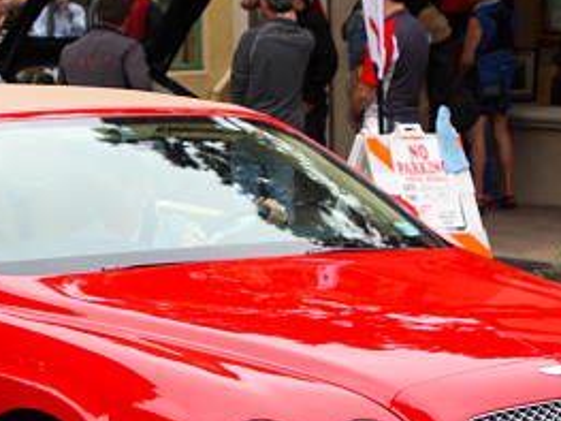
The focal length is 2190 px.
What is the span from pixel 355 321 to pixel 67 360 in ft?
2.43

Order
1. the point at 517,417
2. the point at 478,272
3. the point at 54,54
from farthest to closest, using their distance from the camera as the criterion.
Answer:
the point at 54,54 > the point at 478,272 > the point at 517,417

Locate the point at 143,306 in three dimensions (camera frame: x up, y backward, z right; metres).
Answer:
(-0.25, -5.59, -0.35)

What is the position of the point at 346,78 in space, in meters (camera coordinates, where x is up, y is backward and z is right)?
(1.20, -19.99, 0.60)

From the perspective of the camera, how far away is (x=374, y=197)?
7.07 m

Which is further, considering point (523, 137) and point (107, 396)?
point (523, 137)

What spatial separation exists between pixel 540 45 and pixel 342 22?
2942 millimetres

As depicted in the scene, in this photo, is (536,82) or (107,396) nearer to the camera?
(107,396)

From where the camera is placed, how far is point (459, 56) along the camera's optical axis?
17.2 metres

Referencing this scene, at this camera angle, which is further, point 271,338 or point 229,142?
point 229,142

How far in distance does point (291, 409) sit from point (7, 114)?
198 cm

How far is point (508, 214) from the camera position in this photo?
17046 mm

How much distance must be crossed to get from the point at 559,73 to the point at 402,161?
668cm

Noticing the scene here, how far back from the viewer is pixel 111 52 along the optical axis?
13.0 metres

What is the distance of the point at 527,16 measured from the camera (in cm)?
1811

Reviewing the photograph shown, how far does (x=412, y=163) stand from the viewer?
11.4 meters

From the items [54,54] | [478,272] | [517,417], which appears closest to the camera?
[517,417]

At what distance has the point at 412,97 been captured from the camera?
45.6 ft

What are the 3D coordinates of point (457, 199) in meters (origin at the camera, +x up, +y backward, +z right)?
(0.05, -11.48, 0.92)

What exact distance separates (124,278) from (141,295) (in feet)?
0.72

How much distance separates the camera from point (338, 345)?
5288 mm

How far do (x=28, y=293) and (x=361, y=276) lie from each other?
979 mm

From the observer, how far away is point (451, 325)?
5.54m
